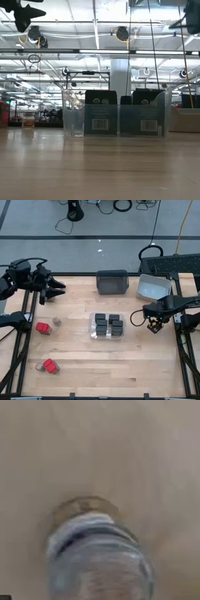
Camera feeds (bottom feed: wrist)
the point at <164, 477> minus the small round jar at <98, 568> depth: 52 mm
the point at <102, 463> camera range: 189 mm
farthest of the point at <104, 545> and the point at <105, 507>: the point at <105, 507>
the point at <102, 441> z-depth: 186 mm
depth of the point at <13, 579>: 197 mm
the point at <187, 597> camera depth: 216 mm
